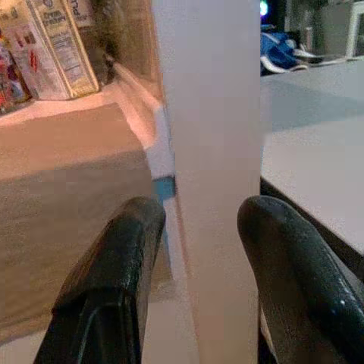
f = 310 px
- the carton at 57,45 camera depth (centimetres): 53.2
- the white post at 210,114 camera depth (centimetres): 28.8
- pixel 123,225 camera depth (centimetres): 7.8
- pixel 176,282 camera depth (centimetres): 39.0
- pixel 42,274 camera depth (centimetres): 32.7
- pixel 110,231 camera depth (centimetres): 7.6
